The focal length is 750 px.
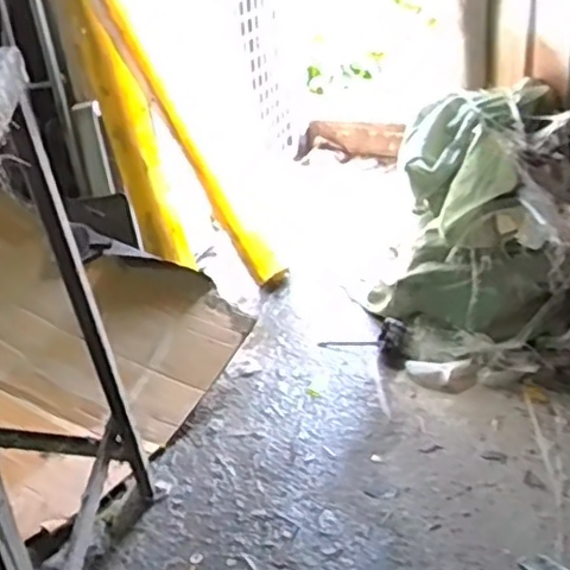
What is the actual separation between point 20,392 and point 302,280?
2.512 feet

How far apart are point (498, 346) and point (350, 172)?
1.127m

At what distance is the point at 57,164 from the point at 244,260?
0.539 m

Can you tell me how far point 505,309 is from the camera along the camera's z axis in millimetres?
1559

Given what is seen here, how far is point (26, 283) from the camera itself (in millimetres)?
1793

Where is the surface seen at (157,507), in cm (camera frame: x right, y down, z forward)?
(-23.3, 40.5, 134.2)

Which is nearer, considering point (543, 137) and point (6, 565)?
point (6, 565)

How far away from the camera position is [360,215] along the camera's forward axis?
2.350 metres

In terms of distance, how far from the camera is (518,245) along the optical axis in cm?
156.2

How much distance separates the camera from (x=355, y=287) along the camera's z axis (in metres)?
1.957

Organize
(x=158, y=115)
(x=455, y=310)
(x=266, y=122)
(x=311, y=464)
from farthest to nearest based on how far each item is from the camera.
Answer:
(x=266, y=122) → (x=158, y=115) → (x=455, y=310) → (x=311, y=464)

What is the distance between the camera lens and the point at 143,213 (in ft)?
6.314

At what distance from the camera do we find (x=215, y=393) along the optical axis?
5.315ft

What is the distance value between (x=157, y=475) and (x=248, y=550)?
26.0 cm

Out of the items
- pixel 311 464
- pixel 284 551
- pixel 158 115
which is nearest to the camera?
pixel 284 551

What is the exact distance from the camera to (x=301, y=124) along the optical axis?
108.82 inches

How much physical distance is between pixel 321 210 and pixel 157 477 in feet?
3.820

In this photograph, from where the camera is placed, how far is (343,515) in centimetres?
128.7

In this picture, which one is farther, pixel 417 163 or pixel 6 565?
pixel 417 163

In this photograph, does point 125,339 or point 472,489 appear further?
point 125,339

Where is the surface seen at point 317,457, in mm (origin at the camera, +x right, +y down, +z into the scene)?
(62, 331, 1424)

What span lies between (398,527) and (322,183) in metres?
1.463

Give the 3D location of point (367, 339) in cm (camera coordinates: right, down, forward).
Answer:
(19.1, 12.6, 175.1)
